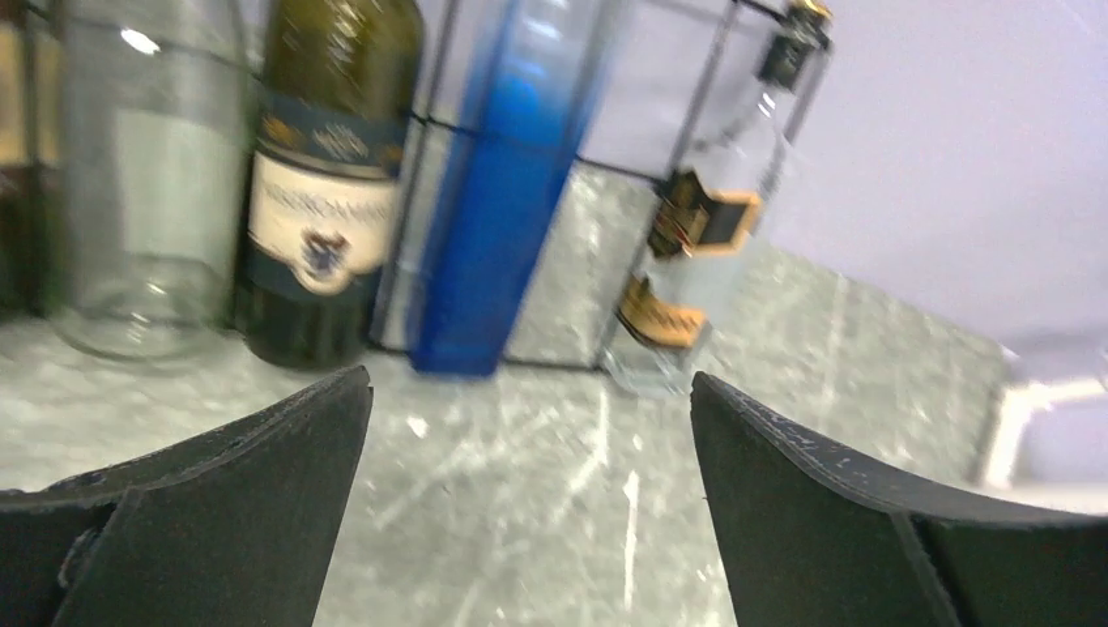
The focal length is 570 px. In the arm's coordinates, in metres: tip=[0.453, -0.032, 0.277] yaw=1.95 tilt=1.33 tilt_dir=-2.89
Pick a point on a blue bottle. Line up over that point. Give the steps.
Blue bottle: at (544, 62)
Going straight down, the gripper lands at: (354, 484)
Offset right in the picture ≈ 0.035 m
Offset up in the picture ≈ 0.200 m
Picture right, in the arm's axes = (cos(yaw), sin(yaw)) = (cos(1.95), sin(1.95)) = (-0.370, 0.929)
Picture up, in the arm's axes = (-sin(yaw), cos(yaw)) = (-0.929, -0.370)
Move = offset right × picture right + offset up × picture up = 0.035 × (-0.370, 0.929) + 0.200 × (-0.929, -0.370) = (-0.199, -0.041) m
New position = tip + move = (0.453, -0.032) + (-0.199, -0.041) = (0.254, -0.073) m
Distance to move = √((-0.199)² + (-0.041)²) = 0.203 m
Lined up already (within 0.02 m)? 0.203 ≥ 0.02, so no
